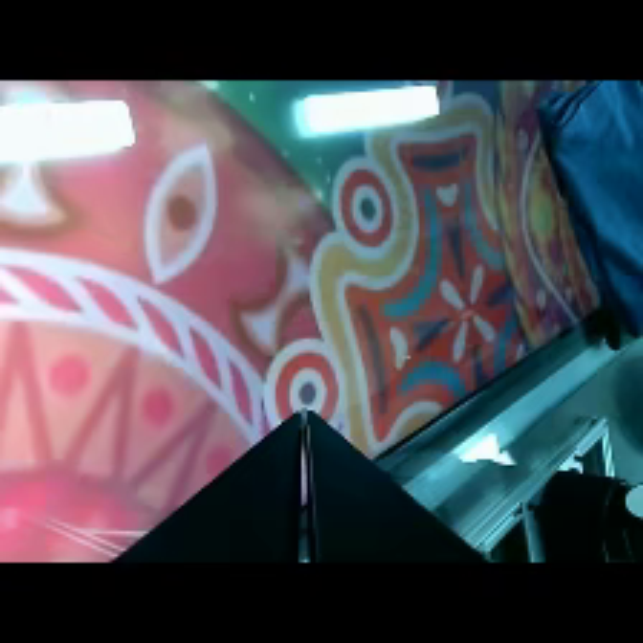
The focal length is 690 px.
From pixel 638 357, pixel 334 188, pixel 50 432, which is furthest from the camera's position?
pixel 638 357

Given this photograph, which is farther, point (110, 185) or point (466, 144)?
point (466, 144)

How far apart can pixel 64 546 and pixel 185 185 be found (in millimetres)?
252

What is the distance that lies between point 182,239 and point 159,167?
0.051 m

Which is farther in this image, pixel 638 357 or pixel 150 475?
pixel 638 357

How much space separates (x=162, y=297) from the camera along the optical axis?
47.3 centimetres

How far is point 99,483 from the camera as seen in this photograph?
44.2 cm

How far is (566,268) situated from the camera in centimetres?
89.3

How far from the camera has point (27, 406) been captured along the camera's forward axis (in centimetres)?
40.9

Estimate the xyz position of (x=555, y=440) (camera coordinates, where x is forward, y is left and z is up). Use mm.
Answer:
(861, -319, -135)

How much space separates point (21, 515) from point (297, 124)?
0.353m

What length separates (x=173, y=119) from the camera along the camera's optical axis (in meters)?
0.476

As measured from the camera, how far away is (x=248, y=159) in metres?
0.522

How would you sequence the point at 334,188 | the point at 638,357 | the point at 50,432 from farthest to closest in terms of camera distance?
the point at 638,357 → the point at 334,188 → the point at 50,432

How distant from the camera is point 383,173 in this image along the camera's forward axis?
2.078 ft

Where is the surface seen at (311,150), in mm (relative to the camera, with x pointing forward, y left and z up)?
(569, -10, 150)

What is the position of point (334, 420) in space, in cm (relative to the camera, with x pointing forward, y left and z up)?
(59.3, -3.0, -7.6)

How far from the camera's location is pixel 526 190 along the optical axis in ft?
2.678

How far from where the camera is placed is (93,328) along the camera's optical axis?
43.8cm

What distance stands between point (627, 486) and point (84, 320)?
1.998 ft

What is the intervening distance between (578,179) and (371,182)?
0.375 m

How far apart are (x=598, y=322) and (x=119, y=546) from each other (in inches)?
29.66

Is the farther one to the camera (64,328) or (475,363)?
(475,363)
